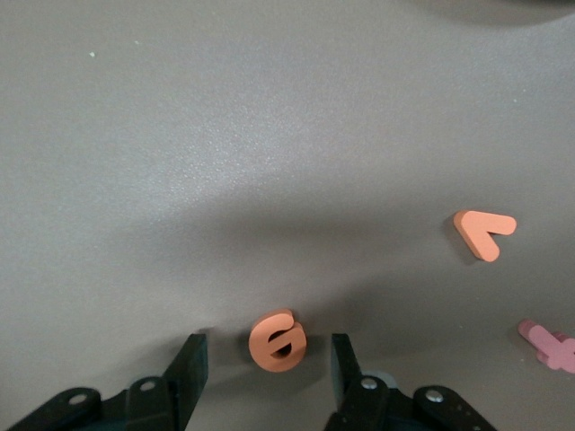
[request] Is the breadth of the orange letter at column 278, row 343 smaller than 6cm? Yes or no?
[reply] yes
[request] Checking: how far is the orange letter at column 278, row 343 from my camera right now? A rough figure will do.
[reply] Estimated at 15cm.
